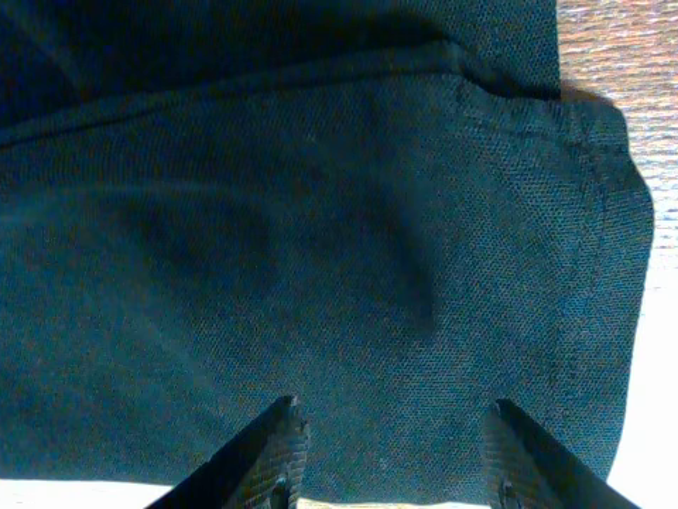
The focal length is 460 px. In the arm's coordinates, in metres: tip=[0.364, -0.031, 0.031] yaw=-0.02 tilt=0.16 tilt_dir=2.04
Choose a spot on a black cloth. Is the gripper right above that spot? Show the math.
Black cloth: pixel (338, 228)
Going straight down, the gripper lands at: (403, 338)
Error right in the picture ~ -0.019 m
Error up in the picture ~ 0.031 m
Picture right, in the arm's axes = (cos(yaw), sin(yaw)) = (cos(-0.02), sin(-0.02)) = (1.000, -0.020)
Picture up, in the arm's axes = (-sin(yaw), cos(yaw)) = (0.020, 1.000)
Move = error right * picture right + error up * picture up = -0.019 * (1.000, -0.020) + 0.031 * (0.020, 1.000) = (-0.018, 0.031) m
Goal = tip + move = (0.364, -0.031) + (-0.018, 0.031) = (0.346, 0.000) m
Distance to move = sqrt((-0.018)**2 + 0.031**2) = 0.036 m
Lined up (within 0.02 m)? 0.036 >= 0.02, so no
